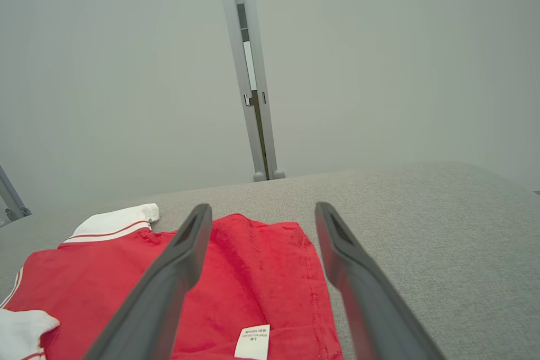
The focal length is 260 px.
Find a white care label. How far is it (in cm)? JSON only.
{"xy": [252, 340], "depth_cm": 22.1}
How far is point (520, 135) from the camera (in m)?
0.78
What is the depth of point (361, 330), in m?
0.07
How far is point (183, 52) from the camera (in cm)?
77.7
